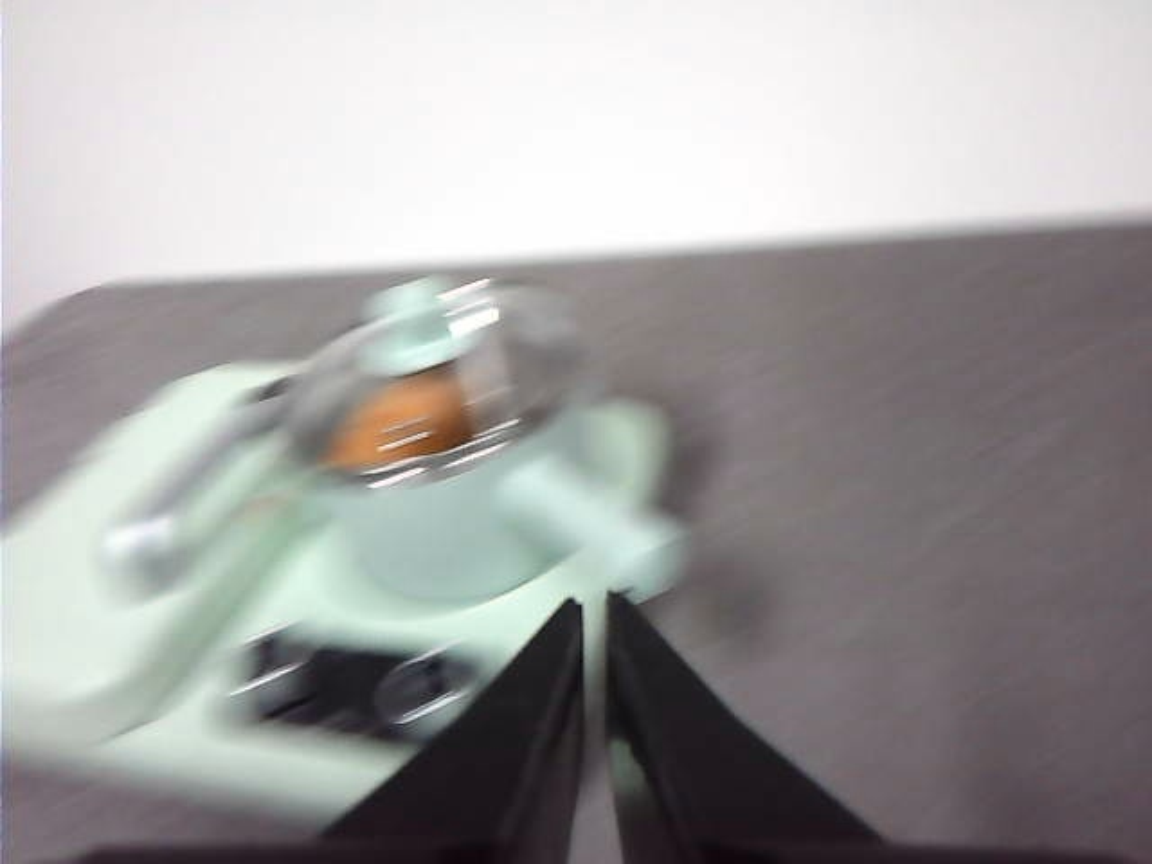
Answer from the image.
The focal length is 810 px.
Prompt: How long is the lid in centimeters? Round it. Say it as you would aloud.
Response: Fifteen centimetres.

